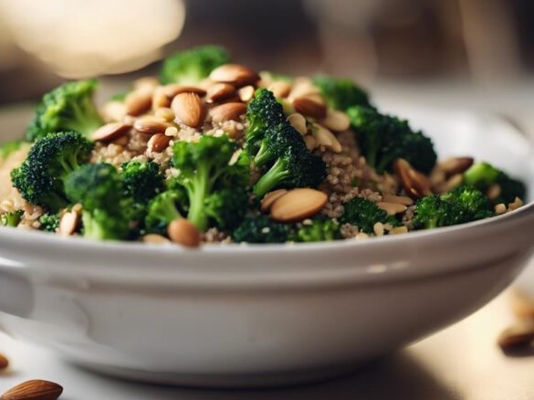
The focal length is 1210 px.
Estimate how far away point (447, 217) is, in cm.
41.6
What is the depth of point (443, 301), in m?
0.385
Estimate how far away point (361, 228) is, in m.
0.404
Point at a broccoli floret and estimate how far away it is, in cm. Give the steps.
Position in the image: (390, 141)
Opposite edges: (347, 112), (434, 163)
Size in pixels = sqrt((434 - 347)^2 + (163 - 112)^2) = 101 px
Actual size ≈ 3.9 cm
Depth = focal length * actual size / size in pixels = 1210 * 3.9 / 101 = 46.7 cm
